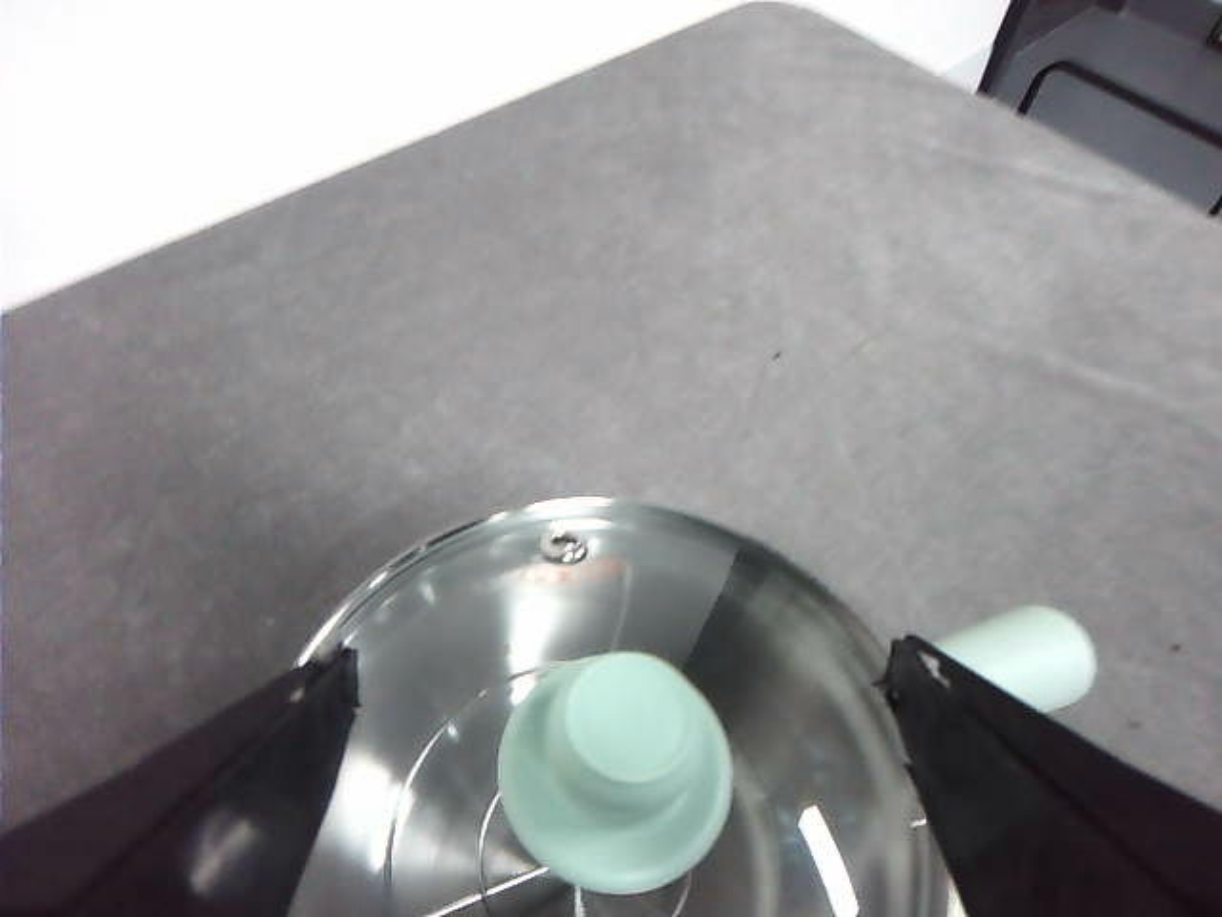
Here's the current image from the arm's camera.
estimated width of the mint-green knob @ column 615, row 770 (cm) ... 5
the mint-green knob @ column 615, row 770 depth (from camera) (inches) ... 6
